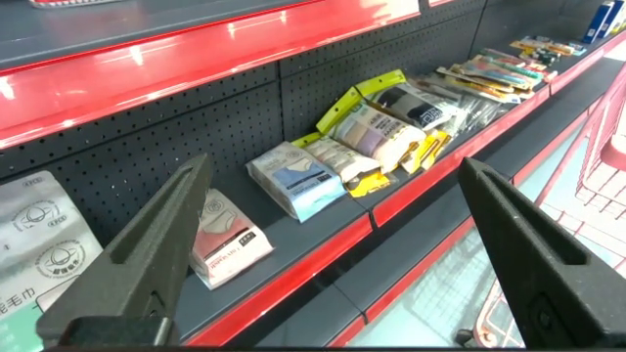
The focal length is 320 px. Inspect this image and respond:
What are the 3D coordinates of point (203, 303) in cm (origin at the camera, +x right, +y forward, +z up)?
(-16.6, 50.0, -18.9)

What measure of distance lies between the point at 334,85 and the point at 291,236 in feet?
1.374

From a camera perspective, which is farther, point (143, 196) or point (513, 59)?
point (513, 59)

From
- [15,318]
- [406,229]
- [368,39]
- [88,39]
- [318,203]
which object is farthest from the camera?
[406,229]

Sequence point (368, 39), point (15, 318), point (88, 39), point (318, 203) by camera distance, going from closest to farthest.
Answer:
1. point (88, 39)
2. point (15, 318)
3. point (318, 203)
4. point (368, 39)

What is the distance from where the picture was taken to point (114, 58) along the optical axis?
0.218 metres

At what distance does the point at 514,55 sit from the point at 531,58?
55 mm

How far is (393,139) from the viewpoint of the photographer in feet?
2.310

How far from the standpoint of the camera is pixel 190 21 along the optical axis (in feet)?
0.791

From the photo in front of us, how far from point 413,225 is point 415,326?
1.017 ft

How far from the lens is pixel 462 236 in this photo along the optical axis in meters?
1.085

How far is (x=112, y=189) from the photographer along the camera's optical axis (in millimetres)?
613

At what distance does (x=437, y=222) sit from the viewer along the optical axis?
1.085 meters

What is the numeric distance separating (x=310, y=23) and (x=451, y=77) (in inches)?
32.86

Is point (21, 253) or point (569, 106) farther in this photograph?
point (569, 106)

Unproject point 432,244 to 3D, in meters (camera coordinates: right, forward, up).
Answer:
(0.389, 1.023, -0.201)

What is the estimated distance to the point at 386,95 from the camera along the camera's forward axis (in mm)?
794

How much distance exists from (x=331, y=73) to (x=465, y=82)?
0.456m

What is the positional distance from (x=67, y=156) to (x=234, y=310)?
1.245 feet

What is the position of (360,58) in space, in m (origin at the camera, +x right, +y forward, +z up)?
(0.129, 0.829, 0.320)

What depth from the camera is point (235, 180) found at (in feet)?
2.344

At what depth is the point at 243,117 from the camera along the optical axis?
0.708m

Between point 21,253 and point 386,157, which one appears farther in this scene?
point 386,157
